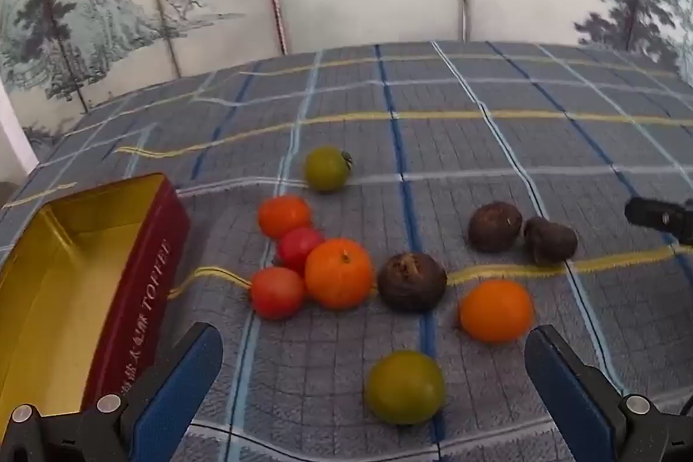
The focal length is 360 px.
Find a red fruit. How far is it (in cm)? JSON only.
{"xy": [277, 290], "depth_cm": 19.4}
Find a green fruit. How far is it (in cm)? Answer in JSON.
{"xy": [404, 388], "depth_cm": 14.2}
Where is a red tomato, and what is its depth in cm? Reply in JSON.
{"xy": [293, 248], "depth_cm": 21.9}
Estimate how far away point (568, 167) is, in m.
0.297
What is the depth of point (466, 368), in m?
0.176
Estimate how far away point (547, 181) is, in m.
0.284
